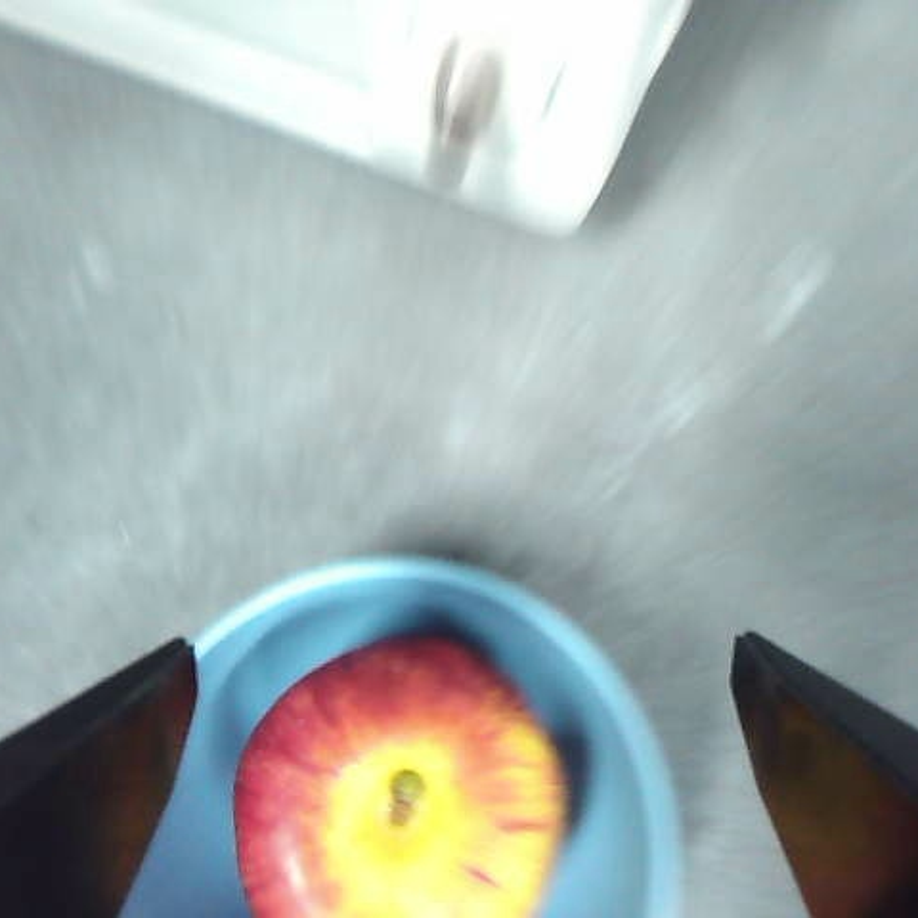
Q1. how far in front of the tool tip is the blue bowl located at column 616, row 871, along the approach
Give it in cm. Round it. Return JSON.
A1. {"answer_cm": 4}

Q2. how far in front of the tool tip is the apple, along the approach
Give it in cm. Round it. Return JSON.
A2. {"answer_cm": 3}

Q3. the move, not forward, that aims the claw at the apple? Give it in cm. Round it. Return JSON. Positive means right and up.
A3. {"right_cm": -1, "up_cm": -5}

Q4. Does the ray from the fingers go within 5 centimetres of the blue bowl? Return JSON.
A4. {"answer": false}

